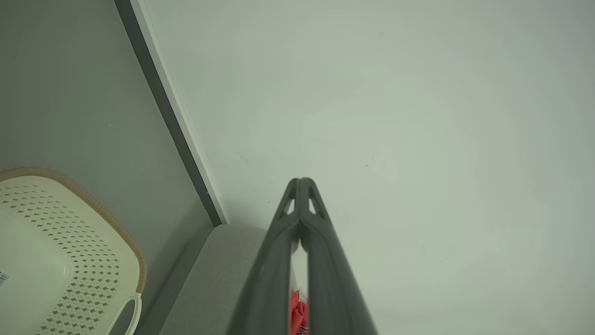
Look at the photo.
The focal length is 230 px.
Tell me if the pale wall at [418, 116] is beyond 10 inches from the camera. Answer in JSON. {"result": true}
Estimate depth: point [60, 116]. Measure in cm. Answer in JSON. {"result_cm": 40.0}
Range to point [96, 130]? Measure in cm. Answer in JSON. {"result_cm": 47.5}
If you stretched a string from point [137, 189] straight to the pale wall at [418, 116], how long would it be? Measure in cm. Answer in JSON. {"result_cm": 77.5}
